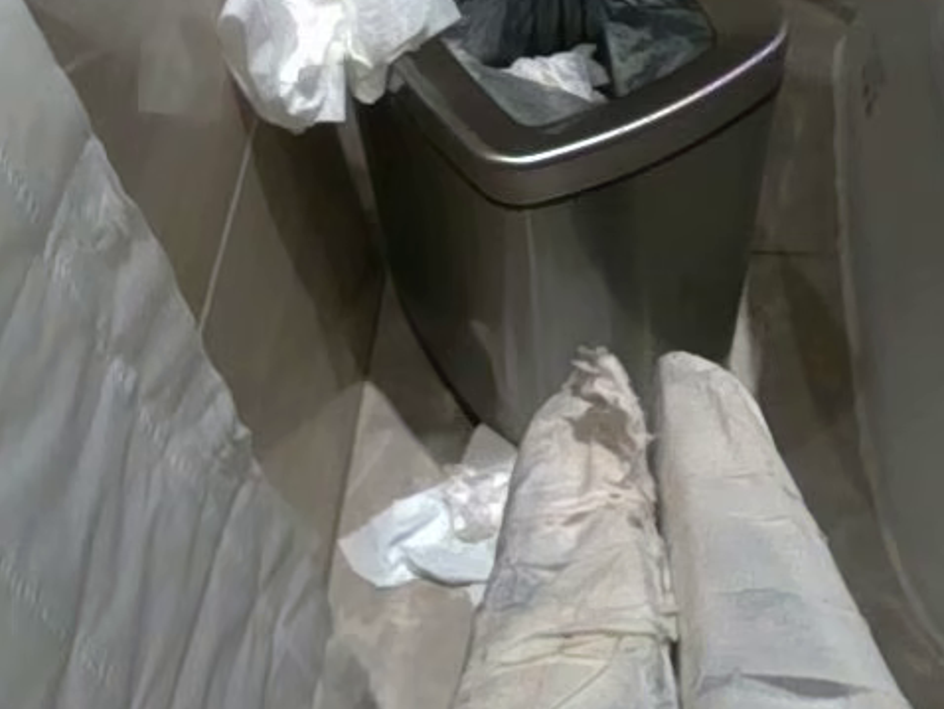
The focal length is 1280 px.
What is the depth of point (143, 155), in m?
0.483
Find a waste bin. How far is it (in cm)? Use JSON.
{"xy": [555, 204], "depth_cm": 60.9}
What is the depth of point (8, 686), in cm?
21.4
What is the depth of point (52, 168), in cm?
20.8
